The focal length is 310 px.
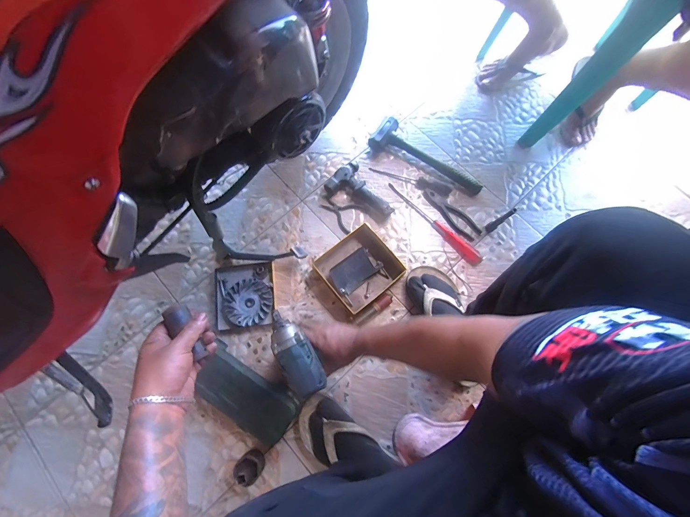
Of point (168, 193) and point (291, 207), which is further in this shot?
point (291, 207)

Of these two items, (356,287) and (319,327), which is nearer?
(319,327)

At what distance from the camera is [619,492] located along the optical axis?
16.2 centimetres

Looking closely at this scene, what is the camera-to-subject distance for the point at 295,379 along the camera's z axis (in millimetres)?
492

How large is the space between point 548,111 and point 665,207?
1.414ft

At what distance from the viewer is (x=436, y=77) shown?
1.12 meters

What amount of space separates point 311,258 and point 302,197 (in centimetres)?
17.7

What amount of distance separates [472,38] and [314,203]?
76.1cm

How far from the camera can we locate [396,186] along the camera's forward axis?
0.85 m

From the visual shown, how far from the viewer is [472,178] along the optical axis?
0.87 meters

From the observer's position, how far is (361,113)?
125.0 cm

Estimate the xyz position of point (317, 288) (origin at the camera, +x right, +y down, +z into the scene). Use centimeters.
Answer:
(-7.0, 7.4, 76.7)

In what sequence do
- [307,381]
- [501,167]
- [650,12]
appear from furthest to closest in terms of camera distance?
1. [501,167]
2. [650,12]
3. [307,381]

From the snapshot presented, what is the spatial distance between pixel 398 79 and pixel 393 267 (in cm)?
84.7

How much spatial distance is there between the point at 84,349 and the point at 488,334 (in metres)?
0.86

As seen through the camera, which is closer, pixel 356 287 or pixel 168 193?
pixel 168 193

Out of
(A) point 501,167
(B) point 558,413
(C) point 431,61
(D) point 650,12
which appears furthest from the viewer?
(C) point 431,61

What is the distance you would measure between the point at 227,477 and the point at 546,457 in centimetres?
66.5

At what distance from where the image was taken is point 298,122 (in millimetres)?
530

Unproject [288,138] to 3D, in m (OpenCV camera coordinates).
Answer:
(-0.101, -0.213, 0.543)

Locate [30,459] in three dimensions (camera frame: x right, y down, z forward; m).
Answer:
(-0.671, 0.429, 0.654)

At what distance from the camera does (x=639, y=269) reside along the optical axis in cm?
32.7

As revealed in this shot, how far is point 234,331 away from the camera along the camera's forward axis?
731 mm
